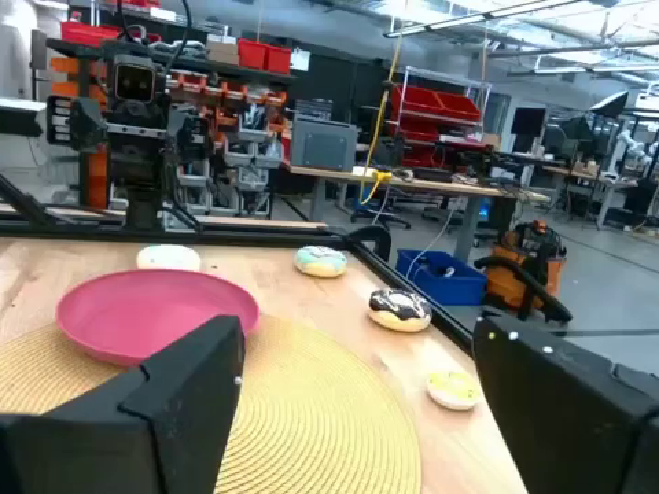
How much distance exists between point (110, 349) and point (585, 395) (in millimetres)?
403

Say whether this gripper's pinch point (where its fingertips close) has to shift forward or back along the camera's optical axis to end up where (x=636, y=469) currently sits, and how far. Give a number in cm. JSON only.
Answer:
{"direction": "back", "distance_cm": 5.0}

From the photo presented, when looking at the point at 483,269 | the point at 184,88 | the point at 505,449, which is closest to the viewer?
the point at 505,449

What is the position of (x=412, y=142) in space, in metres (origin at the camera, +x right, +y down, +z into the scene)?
(0.673, -0.855, 3.654)

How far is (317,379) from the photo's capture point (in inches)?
16.27

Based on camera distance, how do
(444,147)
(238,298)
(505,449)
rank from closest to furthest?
1. (505,449)
2. (238,298)
3. (444,147)

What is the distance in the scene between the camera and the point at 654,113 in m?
4.805

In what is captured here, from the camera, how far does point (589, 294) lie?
3215 millimetres

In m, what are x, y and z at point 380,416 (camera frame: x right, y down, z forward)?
(0.043, 0.144, 0.377)

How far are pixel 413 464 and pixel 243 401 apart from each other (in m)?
0.142

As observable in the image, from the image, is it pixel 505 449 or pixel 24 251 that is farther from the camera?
pixel 24 251

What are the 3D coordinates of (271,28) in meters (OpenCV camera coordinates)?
(-0.545, -2.029, 4.108)

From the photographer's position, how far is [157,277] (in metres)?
0.507

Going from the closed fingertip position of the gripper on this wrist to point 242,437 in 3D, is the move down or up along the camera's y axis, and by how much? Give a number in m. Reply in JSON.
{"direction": "down", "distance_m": 0.122}

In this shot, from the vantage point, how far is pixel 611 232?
17.379ft

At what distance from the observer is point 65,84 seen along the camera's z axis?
2.096m

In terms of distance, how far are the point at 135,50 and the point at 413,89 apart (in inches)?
144.37

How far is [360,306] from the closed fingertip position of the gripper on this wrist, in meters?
0.483

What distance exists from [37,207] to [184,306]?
0.324 m

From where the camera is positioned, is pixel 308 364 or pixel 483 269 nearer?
pixel 308 364

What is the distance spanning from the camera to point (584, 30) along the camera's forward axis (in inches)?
181.68

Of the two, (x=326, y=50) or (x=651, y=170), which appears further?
(x=651, y=170)

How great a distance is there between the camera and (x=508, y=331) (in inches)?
3.55

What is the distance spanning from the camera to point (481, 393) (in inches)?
16.81

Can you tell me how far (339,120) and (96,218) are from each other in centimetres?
341.4

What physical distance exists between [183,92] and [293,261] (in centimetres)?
147.5

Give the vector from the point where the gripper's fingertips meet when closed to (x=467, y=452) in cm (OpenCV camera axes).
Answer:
(10.2, 14.4, 24.5)
